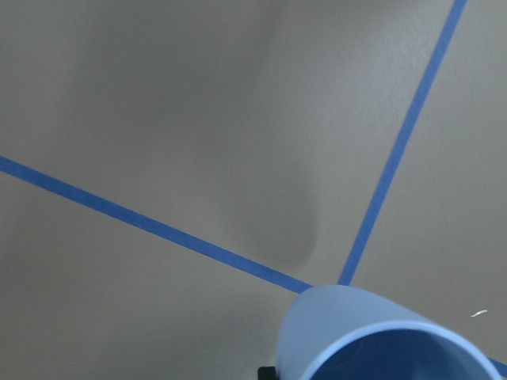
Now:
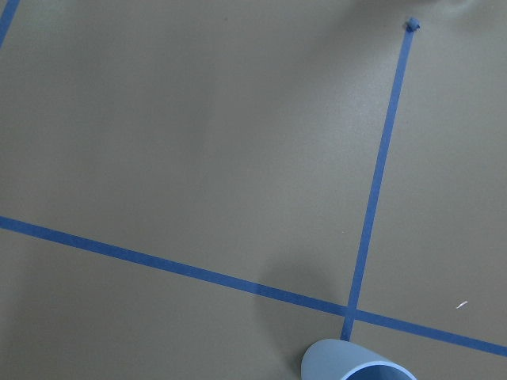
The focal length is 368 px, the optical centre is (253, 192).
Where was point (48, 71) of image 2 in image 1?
out of view
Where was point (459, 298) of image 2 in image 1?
[477, 305]
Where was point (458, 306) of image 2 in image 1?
[474, 314]
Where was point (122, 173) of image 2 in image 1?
[66, 81]
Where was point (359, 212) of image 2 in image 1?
[369, 178]
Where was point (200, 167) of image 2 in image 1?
[169, 88]
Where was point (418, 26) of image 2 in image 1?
out of view
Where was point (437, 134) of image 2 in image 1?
[492, 92]
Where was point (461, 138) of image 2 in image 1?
out of view
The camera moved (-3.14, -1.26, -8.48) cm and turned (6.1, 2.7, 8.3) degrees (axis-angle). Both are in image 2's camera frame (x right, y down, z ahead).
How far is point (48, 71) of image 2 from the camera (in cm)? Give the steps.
Match in image 1: out of view, so can't triangulate
Estimated depth ≈ 34.8 cm
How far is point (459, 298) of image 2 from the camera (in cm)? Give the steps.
Match in image 1: (477, 305)
Lens distortion: small
Corrected for the turn = (477, 305) rotated by (-6.1, -2.7, -8.3) degrees = (478, 312)
Shift in x = 478 − 459 = 19 px
Pixels from centre = 478 − 253 = 225 px
Depth = (focal length × move right − pixels from centre × move ahead) ÷ shift = (368 × (-3.14) − 225 × (-8.48)) ÷ 19 = (-1155.52 − (-1908)) ÷ 19 = 752.48 ÷ 19 = 39.6 cm
